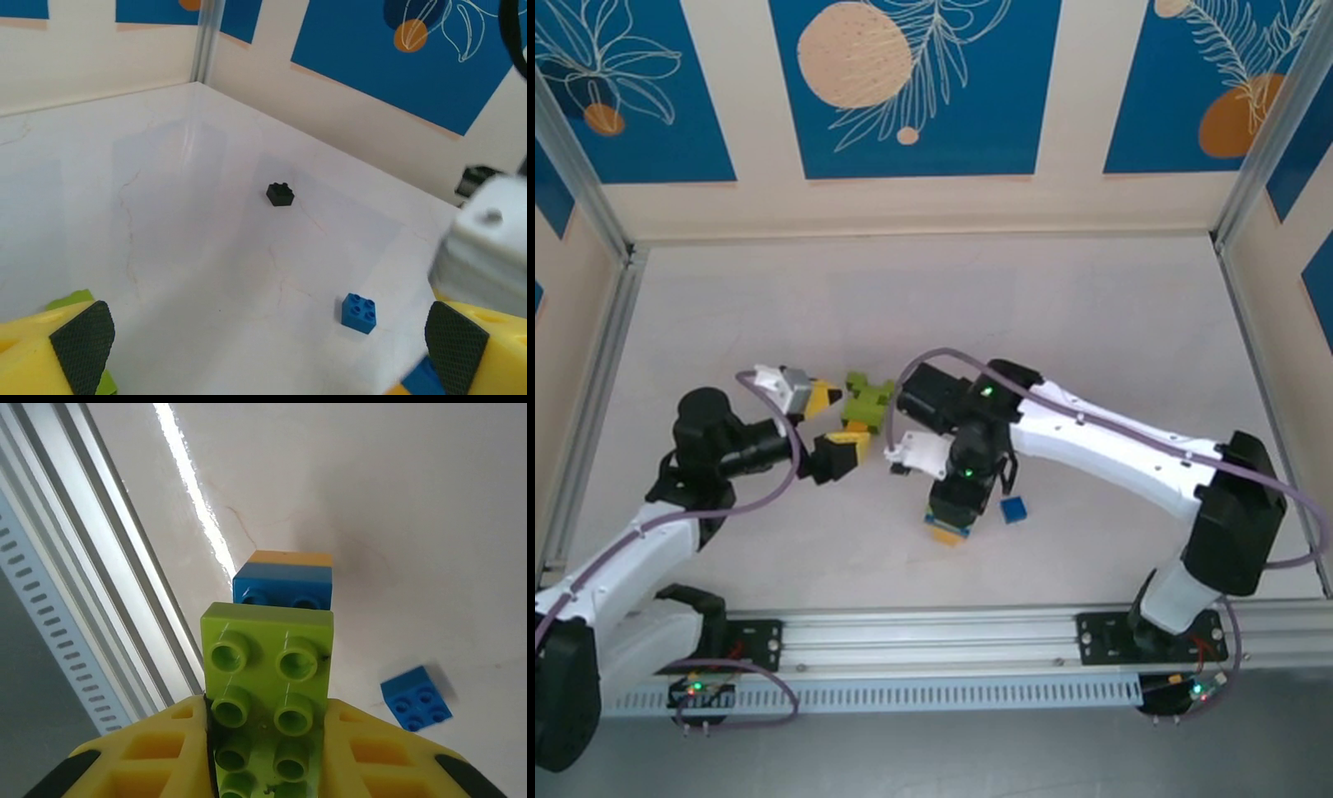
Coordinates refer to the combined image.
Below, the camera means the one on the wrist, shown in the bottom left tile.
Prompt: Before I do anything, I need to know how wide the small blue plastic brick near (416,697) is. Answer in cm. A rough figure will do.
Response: 3 cm

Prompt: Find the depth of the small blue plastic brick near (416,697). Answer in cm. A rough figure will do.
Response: 20 cm

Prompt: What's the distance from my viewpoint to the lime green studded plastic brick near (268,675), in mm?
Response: 77 mm

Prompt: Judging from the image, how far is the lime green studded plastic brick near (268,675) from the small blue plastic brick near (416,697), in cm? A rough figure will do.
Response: 17 cm

